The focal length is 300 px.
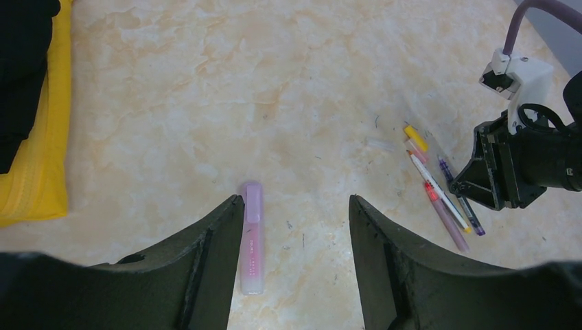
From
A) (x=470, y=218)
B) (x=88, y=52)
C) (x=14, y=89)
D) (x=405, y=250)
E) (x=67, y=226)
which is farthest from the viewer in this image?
(x=470, y=218)

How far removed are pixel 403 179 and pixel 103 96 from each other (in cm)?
37.7

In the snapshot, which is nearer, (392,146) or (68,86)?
(68,86)

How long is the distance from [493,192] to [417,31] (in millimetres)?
286

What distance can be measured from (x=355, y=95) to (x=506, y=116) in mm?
179

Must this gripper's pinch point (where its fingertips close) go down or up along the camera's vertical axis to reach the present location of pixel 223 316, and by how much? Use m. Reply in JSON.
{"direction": "down", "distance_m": 0.037}

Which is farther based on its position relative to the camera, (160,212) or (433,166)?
(433,166)

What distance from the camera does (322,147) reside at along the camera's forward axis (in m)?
0.378

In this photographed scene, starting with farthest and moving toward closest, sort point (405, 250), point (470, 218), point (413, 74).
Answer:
point (413, 74) > point (470, 218) > point (405, 250)

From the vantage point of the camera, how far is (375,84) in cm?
42.4

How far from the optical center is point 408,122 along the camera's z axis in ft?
1.386

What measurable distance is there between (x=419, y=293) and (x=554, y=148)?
30.5 centimetres

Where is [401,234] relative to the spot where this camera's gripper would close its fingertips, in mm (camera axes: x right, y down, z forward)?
(34, 3, -53)

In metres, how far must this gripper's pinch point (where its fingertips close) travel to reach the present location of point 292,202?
0.203

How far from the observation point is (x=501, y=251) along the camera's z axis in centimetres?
40.8

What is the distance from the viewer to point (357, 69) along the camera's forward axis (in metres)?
0.423

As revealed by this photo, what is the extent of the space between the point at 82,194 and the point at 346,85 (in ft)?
1.110

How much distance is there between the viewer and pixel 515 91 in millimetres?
293

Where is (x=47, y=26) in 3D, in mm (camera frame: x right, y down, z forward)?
(-232, -129, 274)

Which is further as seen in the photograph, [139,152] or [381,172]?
[381,172]

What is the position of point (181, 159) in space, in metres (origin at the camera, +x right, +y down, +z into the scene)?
(-0.127, -0.007, 0.330)

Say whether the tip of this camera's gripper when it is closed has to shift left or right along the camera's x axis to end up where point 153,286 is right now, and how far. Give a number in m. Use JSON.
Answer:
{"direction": "left", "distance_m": 0.028}

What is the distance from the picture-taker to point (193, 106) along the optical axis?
34.8 cm

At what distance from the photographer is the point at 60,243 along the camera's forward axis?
0.924 feet

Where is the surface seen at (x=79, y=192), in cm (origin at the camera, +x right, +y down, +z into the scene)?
(-21.8, 2.8, 29.6)

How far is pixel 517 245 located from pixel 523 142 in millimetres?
200

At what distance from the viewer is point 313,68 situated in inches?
15.93
